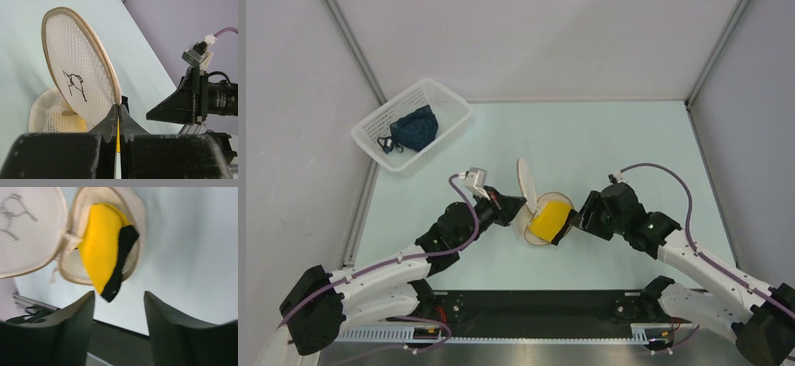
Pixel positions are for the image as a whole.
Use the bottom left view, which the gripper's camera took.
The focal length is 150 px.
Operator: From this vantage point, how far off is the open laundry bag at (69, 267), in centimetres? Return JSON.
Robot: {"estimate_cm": 27.1}
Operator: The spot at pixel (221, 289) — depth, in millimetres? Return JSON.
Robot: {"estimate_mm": 197}
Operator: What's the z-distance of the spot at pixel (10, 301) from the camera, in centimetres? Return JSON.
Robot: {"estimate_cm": 68.5}
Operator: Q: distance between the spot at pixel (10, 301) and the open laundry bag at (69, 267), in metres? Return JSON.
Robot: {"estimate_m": 0.602}
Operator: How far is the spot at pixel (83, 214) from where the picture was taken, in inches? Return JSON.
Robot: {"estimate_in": 9.0}
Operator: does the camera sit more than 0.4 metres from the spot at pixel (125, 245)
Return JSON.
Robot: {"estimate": false}
